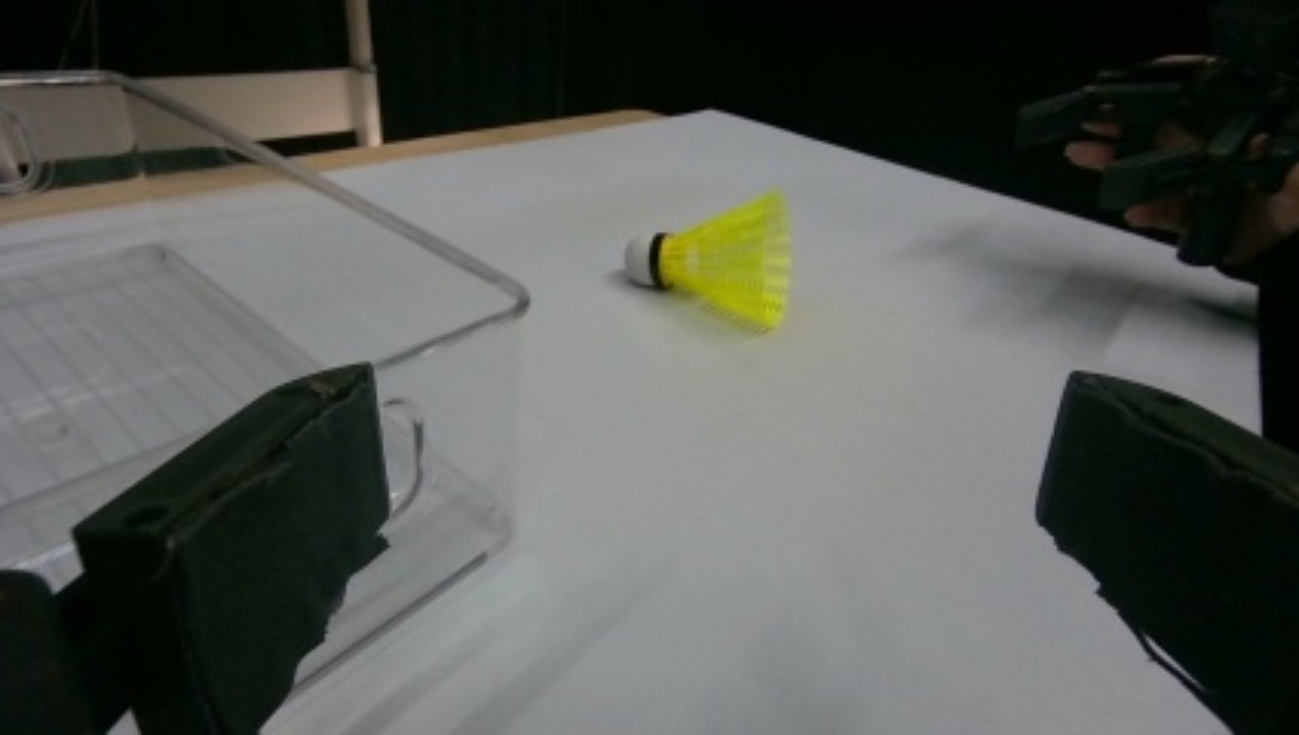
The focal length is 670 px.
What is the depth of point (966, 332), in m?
0.354
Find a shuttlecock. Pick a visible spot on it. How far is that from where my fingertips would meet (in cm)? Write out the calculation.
Where the fingertips would meet: at (706, 412), depth ≈ 11.4 cm
Shuttlecock: at (718, 261), depth ≈ 31.8 cm
Ahead = object depth − fingertip depth = 31.8 − 11.4 = 20.4 cm
Right of the fingertips ≈ 2.3 cm
Down from the fingertips ≈ -5.8 cm
Total distance = √(ahead² + right² + down²) = √(20.4² + 2.3² + (-5.8)²) = 21.3 cm
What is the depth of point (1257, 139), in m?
0.330
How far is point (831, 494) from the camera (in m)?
0.232
